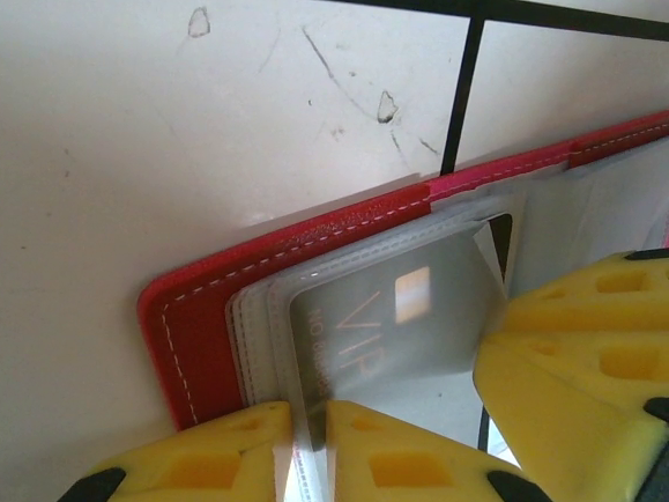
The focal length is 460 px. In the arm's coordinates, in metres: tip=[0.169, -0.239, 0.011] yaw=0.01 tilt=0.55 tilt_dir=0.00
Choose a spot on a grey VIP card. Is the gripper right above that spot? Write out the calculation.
Grey VIP card: pixel (391, 322)
Going straight down, the gripper lands at: (304, 421)
Error right in the picture ≈ 0.020 m
Error up in the picture ≈ 0.018 m
Picture right, in the arm's axes = (cos(yaw), sin(yaw)) = (cos(0.01), sin(0.01)) = (1.000, 0.010)
Picture up, in the arm's axes = (-sin(yaw), cos(yaw)) = (-0.010, 1.000)
Move = error right × picture right + error up × picture up = 0.020 × (1.000, 0.010) + 0.018 × (-0.010, 1.000) = (0.020, 0.018) m
Target = tip + move = (0.169, -0.239) + (0.020, 0.018) = (0.189, -0.221) m
Distance to move = √(0.020² + 0.018²) = 0.027 m
Lined up (within 0.02 m)? 0.027 ≥ 0.02, so no
